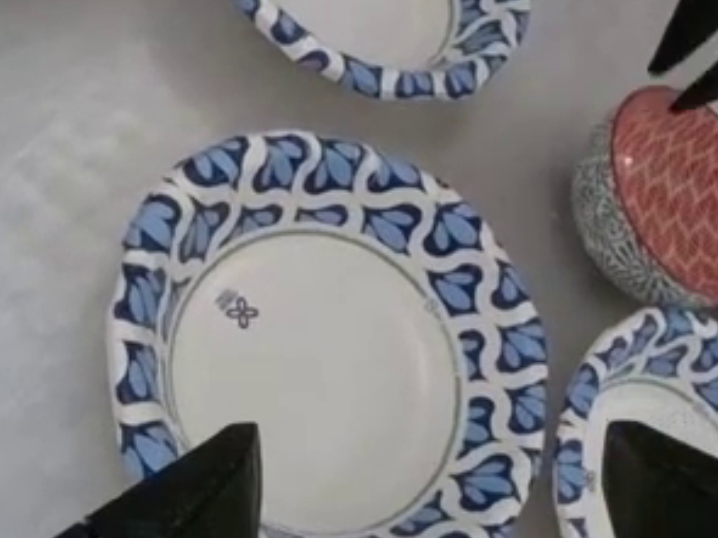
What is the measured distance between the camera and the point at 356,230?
1.153ft

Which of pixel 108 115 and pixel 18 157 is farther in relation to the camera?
pixel 108 115

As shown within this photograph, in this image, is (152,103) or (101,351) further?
(152,103)

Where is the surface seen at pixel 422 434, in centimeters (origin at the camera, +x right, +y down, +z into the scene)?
(2.8, 7.3, 34.1)

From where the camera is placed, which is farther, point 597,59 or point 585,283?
point 597,59

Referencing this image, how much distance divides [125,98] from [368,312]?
0.452 feet

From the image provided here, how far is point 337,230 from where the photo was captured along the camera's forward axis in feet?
1.148

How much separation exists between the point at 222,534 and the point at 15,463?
216 millimetres

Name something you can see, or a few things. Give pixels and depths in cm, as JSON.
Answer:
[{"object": "grey-patterned bowl", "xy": [612, 242], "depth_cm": 39.0}]

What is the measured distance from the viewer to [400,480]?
0.329 meters

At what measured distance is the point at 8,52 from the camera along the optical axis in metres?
0.319

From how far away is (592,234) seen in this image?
0.401m

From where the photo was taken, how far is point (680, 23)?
0.390m

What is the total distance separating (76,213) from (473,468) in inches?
7.47

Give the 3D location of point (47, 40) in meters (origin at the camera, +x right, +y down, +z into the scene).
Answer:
(-0.127, -0.093, 0.328)

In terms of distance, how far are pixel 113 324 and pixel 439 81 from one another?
0.635 ft

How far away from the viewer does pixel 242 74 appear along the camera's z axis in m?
0.370

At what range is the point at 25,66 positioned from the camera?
320 millimetres
